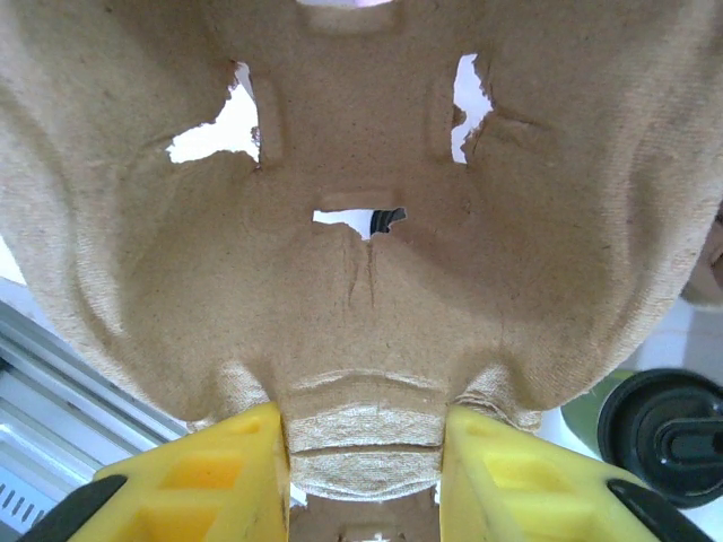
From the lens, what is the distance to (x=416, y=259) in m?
0.090

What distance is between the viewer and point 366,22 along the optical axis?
81 mm

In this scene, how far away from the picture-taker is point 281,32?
0.082 metres

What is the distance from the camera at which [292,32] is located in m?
0.082

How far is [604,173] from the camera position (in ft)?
0.208

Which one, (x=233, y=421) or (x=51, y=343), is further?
(x=51, y=343)

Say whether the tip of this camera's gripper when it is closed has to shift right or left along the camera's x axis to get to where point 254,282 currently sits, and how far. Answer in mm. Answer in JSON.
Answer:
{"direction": "left", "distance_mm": 22}

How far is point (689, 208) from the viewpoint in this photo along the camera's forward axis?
0.201ft

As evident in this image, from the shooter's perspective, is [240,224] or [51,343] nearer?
[240,224]

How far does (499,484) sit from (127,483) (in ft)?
0.187

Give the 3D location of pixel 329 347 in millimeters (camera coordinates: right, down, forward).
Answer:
(-6, 14, 82)

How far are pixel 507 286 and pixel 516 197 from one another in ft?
0.054

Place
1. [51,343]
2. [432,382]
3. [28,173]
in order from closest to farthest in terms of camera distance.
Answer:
[28,173] → [432,382] → [51,343]

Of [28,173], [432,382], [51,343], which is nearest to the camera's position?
[28,173]

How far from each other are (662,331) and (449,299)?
40.7 cm

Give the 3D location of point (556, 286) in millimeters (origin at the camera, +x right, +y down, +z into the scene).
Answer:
(34, 3, 77)

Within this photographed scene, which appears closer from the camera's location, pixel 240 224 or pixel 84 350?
pixel 84 350

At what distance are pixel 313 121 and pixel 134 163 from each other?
0.118 feet

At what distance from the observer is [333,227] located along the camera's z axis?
9.4 cm

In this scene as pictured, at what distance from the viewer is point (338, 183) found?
3.75 inches

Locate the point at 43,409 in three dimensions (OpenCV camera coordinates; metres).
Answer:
(-0.295, 0.129, 0.410)

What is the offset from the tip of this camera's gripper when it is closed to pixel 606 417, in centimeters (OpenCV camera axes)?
(16.1, 6.3, 19.6)

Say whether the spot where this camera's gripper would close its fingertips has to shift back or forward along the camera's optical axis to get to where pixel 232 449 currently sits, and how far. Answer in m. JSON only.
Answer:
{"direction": "back", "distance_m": 0.022}

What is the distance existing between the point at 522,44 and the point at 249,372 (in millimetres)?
75

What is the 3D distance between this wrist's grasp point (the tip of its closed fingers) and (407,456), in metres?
0.013

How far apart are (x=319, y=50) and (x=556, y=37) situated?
0.042 m

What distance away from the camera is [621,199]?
0.209 ft
